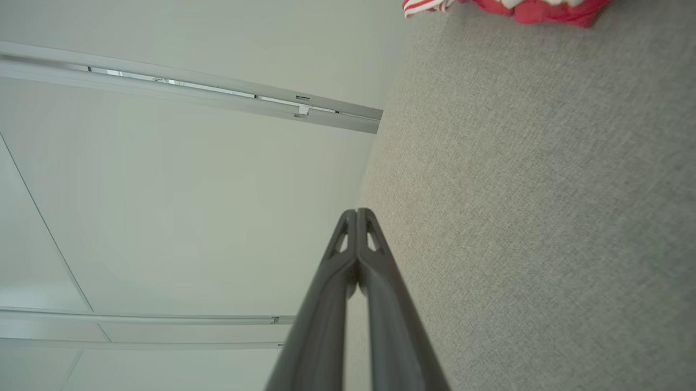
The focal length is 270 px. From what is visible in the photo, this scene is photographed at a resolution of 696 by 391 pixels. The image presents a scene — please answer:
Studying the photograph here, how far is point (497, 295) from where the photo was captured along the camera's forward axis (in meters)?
0.175

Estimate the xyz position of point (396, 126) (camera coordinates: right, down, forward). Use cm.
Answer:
(6.4, -9.3, 36.4)

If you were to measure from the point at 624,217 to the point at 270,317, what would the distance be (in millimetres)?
1386

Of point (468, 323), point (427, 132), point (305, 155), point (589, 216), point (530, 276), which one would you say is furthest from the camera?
point (305, 155)

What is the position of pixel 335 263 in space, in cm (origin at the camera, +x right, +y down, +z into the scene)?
(-0.4, 2.0, 7.8)

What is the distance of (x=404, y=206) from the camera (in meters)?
0.306

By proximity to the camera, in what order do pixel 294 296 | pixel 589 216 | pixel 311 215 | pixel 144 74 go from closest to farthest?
pixel 589 216 < pixel 144 74 < pixel 311 215 < pixel 294 296

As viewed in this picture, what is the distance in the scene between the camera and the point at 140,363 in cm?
106.0

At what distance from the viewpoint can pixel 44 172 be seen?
70.4 centimetres

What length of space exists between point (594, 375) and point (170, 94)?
0.822m

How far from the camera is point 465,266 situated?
8.02 inches

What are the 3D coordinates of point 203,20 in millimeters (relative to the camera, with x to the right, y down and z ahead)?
(-321, -391, 588)

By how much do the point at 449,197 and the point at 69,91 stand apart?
872mm

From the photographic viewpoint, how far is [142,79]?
0.612 metres

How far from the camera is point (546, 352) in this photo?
144 millimetres

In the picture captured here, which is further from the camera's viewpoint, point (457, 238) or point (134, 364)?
point (134, 364)

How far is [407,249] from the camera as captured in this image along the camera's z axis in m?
0.286

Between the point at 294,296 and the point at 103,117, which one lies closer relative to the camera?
the point at 103,117

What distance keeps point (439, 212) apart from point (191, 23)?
67.9 centimetres

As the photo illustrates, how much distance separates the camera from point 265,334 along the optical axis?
1246 mm

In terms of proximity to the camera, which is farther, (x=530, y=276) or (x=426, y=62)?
(x=426, y=62)

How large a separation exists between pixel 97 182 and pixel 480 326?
98.6cm

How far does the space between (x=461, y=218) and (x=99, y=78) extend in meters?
0.799
